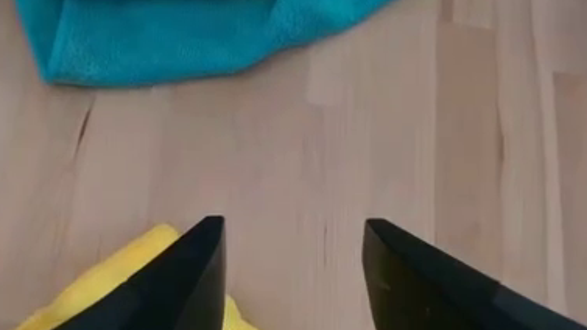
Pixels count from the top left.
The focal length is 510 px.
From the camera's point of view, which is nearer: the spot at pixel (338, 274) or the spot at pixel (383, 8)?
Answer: the spot at pixel (338, 274)
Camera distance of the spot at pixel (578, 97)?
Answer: approx. 40.4 centimeters
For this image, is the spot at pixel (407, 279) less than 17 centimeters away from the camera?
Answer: yes
